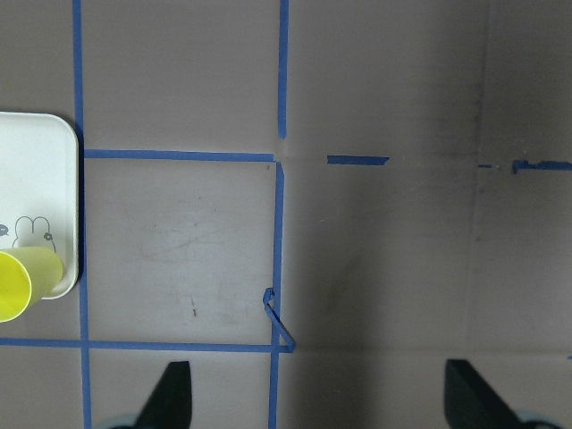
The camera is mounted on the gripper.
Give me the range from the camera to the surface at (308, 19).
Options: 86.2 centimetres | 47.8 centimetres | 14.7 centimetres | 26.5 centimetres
47.8 centimetres
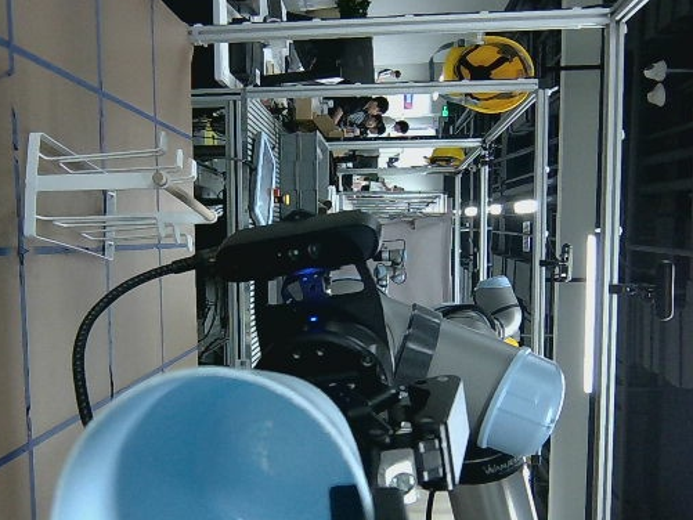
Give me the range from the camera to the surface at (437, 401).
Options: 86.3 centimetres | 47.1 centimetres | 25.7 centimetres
25.7 centimetres
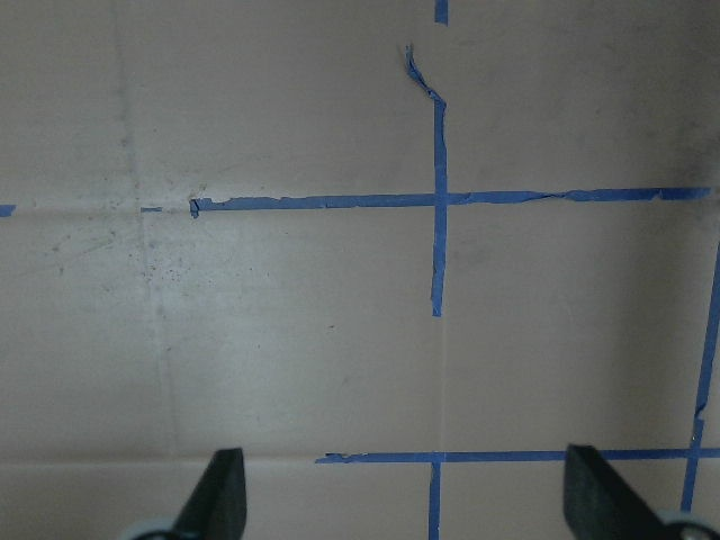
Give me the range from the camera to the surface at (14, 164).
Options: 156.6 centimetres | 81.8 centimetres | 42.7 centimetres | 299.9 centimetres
42.7 centimetres
